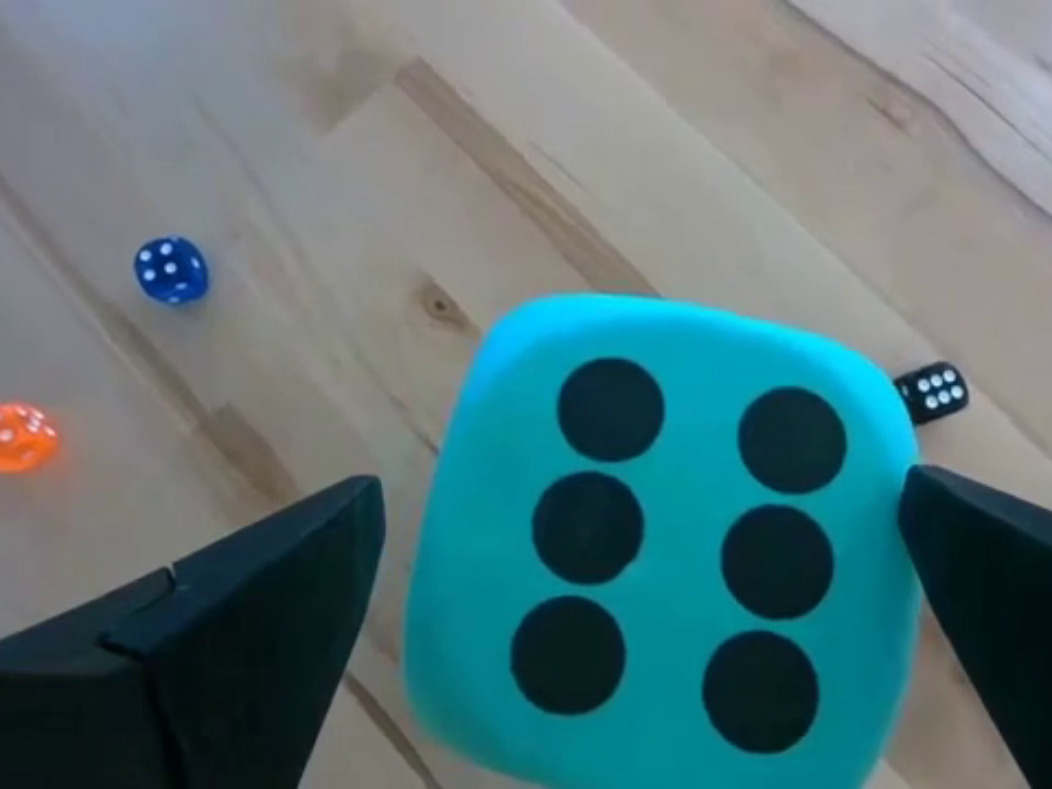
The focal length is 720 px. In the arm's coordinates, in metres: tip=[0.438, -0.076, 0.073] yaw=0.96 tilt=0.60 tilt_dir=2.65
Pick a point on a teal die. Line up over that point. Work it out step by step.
Teal die: pixel (660, 546)
Going straight down, the gripper lands at: (661, 512)
Offset right in the image ≈ 0.000 m
Offset up in the image ≈ -0.005 m
Image right, in the arm's axes = (cos(yaw), sin(yaw)) = (cos(0.96), sin(0.96)) = (0.574, 0.819)
Image up, in the arm's axes = (-sin(yaw), cos(yaw)) = (-0.819, 0.574)
Move = offset right · image right + offset up · image up = 0.000 · (0.574, 0.819) + (-0.005) · (-0.819, 0.574) = (0.004, -0.003) m
Target = tip + move = (0.438, -0.076) + (0.004, -0.003) = (0.442, -0.079) m
Length of the move = √(0.004² + (-0.003)²) = 0.005 m
Lined up already (within 0.02 m)? 0.005 < 0.02, so yes
